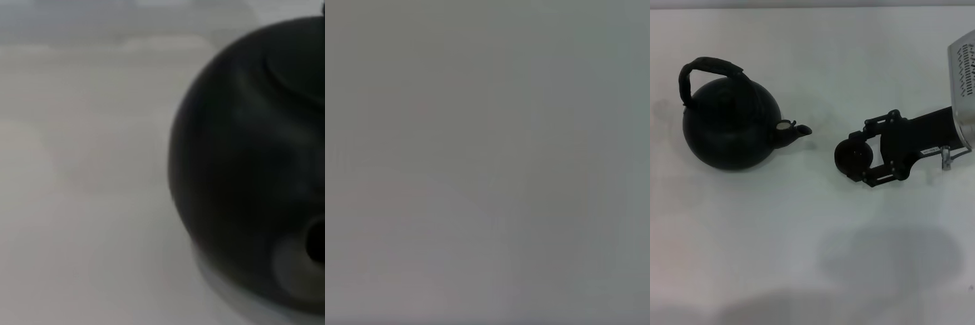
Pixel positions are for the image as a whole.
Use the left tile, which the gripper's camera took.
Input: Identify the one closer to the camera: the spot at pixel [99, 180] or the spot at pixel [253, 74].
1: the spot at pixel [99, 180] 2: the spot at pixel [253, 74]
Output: 2
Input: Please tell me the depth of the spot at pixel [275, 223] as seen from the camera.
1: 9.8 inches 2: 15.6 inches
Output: 1
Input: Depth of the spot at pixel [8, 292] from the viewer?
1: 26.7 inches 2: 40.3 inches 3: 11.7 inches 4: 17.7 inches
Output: 3
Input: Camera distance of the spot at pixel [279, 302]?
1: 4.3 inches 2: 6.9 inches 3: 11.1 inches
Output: 3
